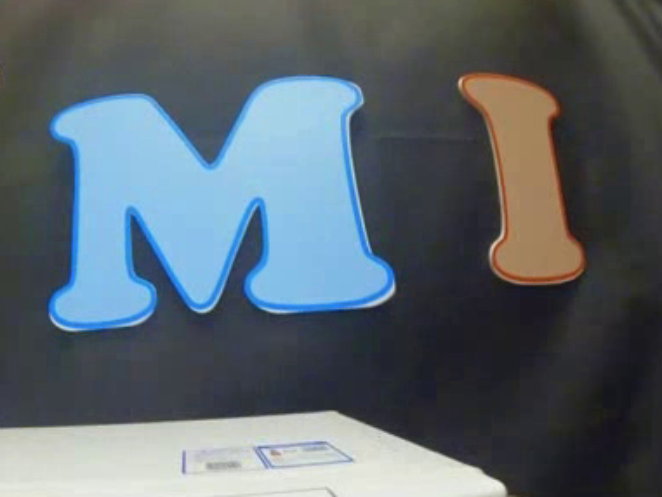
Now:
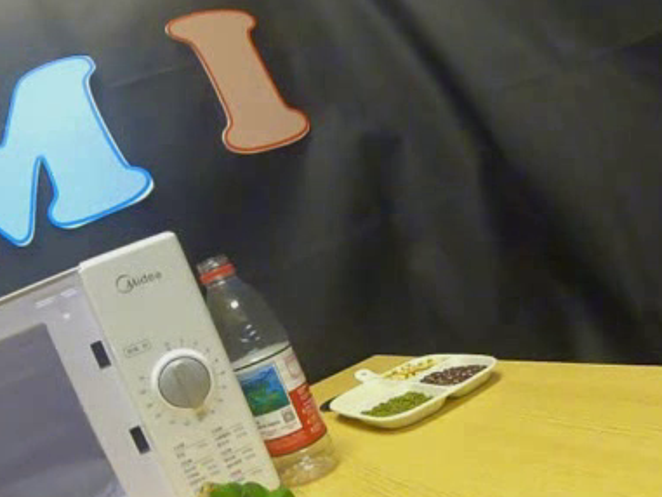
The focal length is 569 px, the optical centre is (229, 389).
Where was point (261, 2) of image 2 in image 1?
[565, 88]
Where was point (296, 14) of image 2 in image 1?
[600, 117]
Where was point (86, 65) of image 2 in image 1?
[350, 95]
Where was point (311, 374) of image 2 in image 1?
out of view
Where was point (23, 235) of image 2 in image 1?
[204, 298]
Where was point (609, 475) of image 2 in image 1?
out of view
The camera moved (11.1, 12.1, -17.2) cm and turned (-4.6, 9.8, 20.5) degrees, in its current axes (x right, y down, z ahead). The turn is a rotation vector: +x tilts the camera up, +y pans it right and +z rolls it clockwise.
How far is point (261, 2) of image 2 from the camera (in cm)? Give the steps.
In image 1: (565, 88)
Lens distortion: too large to triangulate
Estimated depth ≈ 73.6 cm
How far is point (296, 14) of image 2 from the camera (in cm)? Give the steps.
In image 1: (600, 117)
Lens distortion: too large to triangulate
Estimated depth ≈ 75.0 cm
